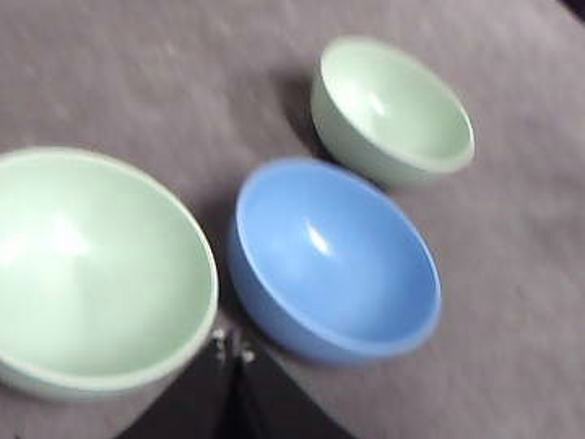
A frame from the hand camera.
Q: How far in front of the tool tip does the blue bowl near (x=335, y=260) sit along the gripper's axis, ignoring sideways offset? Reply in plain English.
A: The forward distance from the fingertips along the tool axis to the blue bowl near (x=335, y=260) is 333 millimeters.
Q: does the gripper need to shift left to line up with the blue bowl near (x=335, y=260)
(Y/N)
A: N
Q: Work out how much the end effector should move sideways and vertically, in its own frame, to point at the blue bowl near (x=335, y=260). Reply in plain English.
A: Aligning the claw with the blue bowl near (x=335, y=260) in the gripper's own frame takes 68 millimeters to the right and 133 millimeters down.
